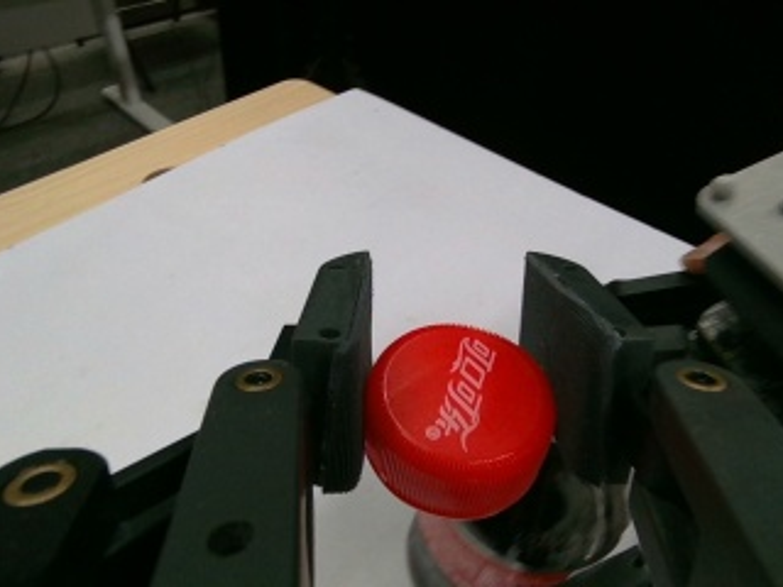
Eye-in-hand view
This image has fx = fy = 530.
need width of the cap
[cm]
Approx. 2.9 cm.

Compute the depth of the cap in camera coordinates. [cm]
Approx. 8.2 cm.

